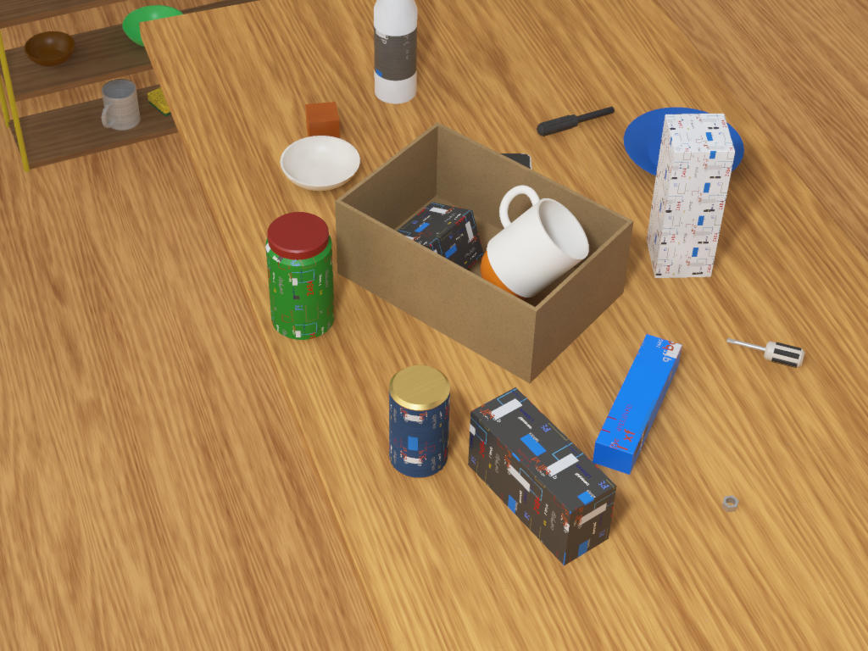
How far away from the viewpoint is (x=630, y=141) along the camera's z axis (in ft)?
7.157

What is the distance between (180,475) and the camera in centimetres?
285.8

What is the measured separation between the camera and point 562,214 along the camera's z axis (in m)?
1.884

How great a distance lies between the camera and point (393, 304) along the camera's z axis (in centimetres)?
197.4

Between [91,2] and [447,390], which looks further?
[91,2]

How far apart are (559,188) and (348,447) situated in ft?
1.386

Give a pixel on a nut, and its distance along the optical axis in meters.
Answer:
(730, 500), 1.762 meters

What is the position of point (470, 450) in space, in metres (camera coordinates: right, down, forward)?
(0.041, 0.139, 1.772)

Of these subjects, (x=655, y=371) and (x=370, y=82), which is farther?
(x=370, y=82)

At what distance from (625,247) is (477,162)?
0.230m

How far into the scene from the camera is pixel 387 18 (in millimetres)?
2164

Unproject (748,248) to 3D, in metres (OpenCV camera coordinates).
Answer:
(0.406, -0.099, 2.060)

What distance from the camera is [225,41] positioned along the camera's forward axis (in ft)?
7.750

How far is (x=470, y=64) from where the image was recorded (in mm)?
2331

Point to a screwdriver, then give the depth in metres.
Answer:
(776, 352), 1.899 metres

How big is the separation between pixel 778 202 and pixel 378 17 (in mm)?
595

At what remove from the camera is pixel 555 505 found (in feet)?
5.433

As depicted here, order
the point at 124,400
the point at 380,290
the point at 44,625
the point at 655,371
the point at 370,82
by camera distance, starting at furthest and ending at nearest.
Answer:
the point at 124,400
the point at 44,625
the point at 370,82
the point at 380,290
the point at 655,371

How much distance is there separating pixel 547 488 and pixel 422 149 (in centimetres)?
56.0
